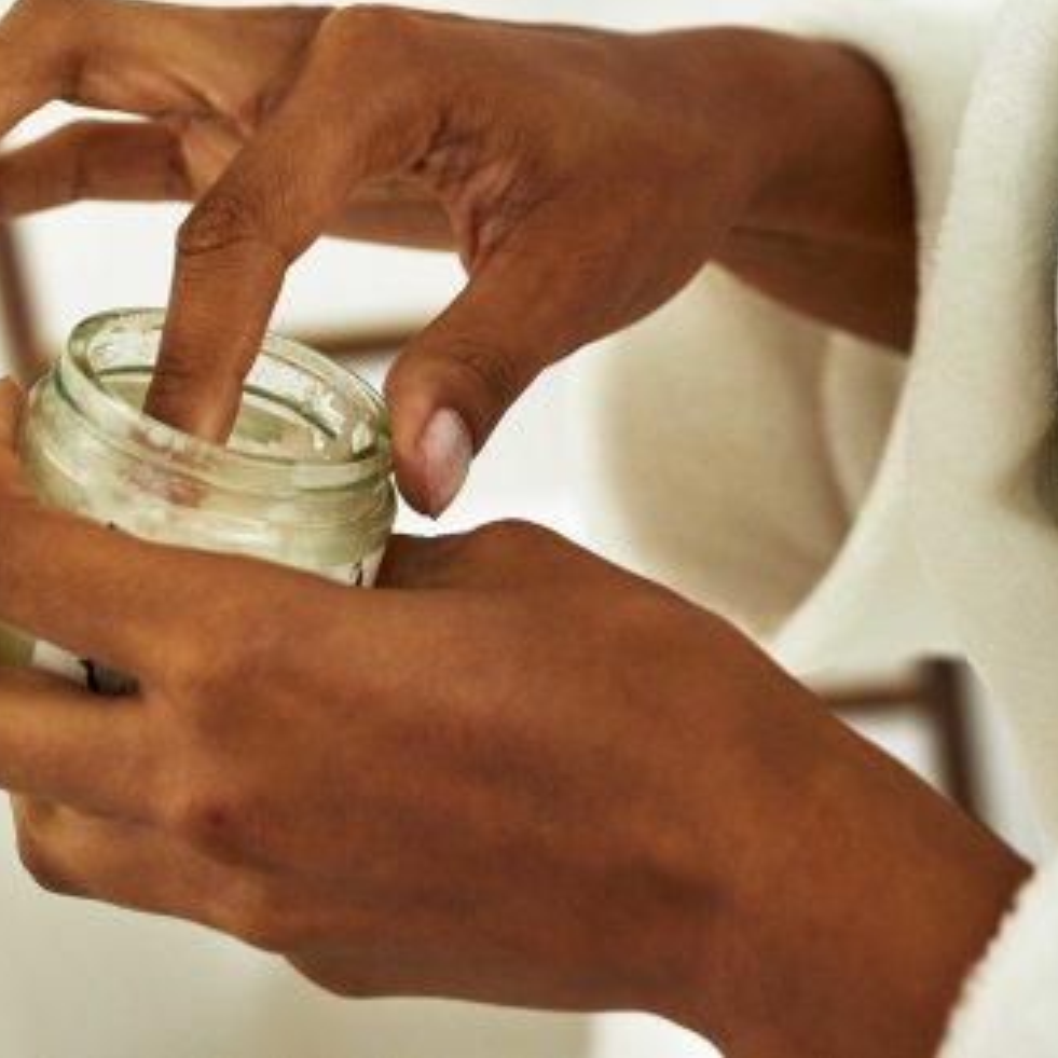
* **depth reading for the spot at [302, 593] (cm):** 51.7
* **straight-line distance the spot at [305, 635] to the glass jar at [198, 483] (cm):** 3.7
* **measured depth of the glass jar at [198, 483] (cm):** 53.6
* **the spot at [263, 415] z-depth (cm):** 59.5
* **the spot at [305, 635] depth estimate (cm):** 51.3
* **distance from the spot at [263, 415] to the spot at [302, 593] (cm):** 8.4
